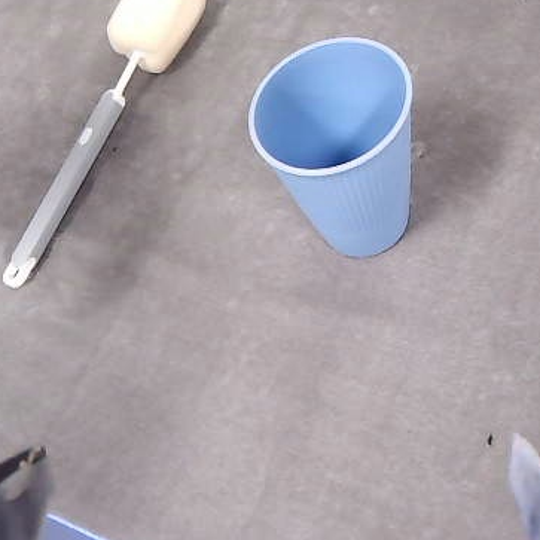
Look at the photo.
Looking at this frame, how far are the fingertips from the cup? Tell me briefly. It's 29.6 centimetres.
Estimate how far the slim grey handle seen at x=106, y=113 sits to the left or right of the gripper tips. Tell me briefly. Probably 13.4 centimetres to the left.
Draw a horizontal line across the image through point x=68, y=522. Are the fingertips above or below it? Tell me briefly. In the image, the fingertips are above point x=68, y=522.
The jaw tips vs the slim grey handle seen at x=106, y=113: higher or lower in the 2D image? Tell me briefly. The jaw tips are lower in the 2D image.
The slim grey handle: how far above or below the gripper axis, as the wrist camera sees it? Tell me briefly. Nudge it 4.5 centimetres up.
